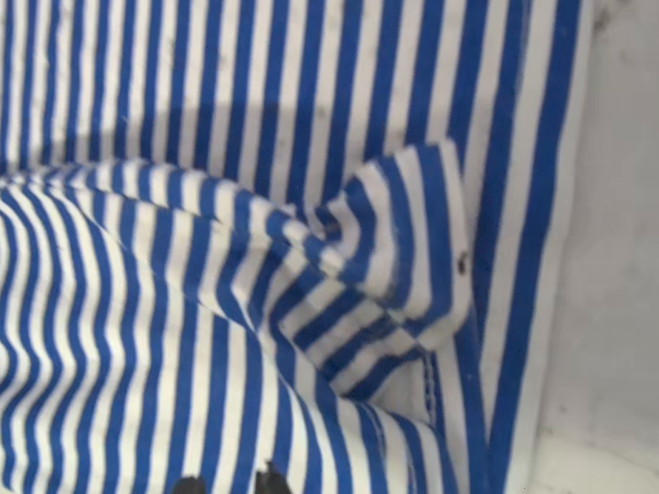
[INFO] the point at (82,21) z-depth: 13.7 cm.
[INFO] the point at (191,406) depth from viewpoint: 14.2 cm.
[INFO] the point at (225,385) distance to camera: 13.9 cm.
[INFO] measured depth of the point at (86,316): 14.7 cm.
